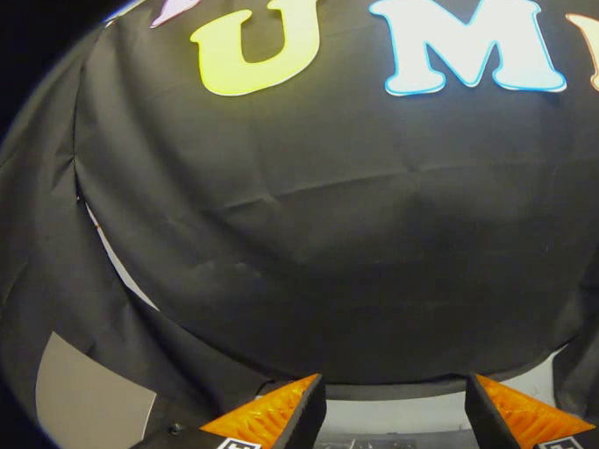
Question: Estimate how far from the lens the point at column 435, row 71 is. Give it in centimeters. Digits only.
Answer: 41.7

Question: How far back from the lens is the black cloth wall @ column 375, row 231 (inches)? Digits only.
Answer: 23.6

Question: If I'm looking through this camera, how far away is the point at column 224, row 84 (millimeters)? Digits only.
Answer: 560

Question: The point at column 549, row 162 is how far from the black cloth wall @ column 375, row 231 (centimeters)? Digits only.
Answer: 42.6

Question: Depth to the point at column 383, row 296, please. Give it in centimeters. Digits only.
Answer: 67.3

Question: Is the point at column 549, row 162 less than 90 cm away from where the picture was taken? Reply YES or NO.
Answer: YES

